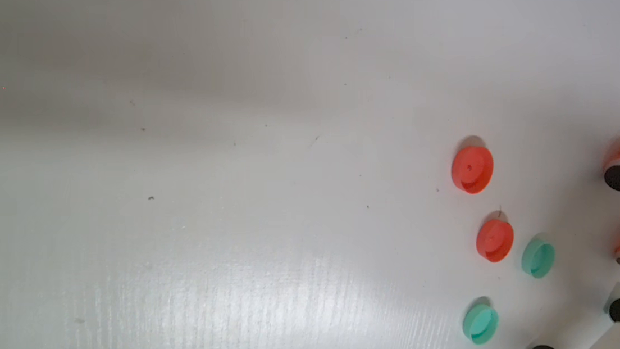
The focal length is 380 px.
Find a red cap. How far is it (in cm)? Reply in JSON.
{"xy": [472, 166], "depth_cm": 22.6}
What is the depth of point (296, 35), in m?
0.165
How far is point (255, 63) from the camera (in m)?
0.160
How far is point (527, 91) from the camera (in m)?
0.235
